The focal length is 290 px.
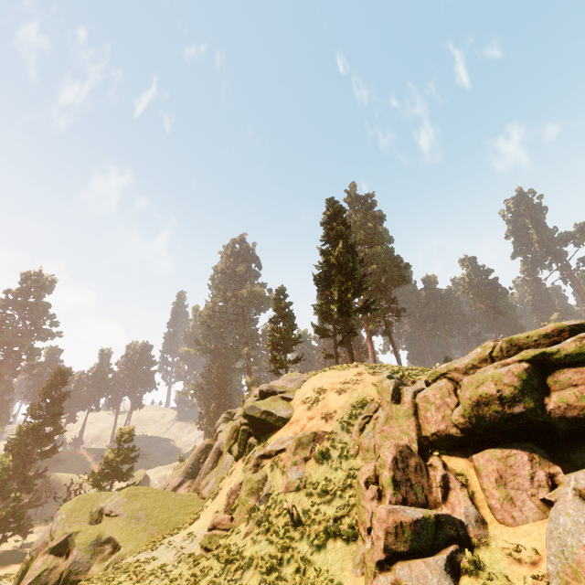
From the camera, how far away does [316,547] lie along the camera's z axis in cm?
885

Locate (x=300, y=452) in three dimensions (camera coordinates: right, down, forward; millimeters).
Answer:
(340, 6983, 12805)

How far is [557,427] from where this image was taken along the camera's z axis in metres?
8.00

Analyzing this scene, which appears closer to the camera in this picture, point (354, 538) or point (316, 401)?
point (354, 538)

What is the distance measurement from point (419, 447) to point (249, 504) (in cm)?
748

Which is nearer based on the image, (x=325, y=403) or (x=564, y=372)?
(x=564, y=372)

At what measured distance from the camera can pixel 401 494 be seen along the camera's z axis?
8336mm

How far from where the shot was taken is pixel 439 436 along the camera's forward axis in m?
10.0

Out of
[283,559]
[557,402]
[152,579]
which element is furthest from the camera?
[152,579]

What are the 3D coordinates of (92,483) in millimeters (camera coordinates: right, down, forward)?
(-25115, 23965, 36781)

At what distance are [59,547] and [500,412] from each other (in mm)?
22676

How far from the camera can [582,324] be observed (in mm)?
9047

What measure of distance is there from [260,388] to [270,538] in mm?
9334

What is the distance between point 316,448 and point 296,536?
3.38 metres

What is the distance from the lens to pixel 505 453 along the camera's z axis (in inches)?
328

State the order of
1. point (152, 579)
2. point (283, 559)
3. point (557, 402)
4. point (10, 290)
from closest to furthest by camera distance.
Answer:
point (557, 402), point (283, 559), point (152, 579), point (10, 290)

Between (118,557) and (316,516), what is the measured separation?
12593 mm

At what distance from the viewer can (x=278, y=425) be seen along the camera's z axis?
15.6 meters

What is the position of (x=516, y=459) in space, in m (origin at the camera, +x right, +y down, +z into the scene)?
(6.23, 4.63, 8.12)

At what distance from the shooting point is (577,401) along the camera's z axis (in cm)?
786

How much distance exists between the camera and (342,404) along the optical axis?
14.3 metres

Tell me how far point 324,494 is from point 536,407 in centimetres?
738

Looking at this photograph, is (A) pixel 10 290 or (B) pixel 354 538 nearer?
(B) pixel 354 538
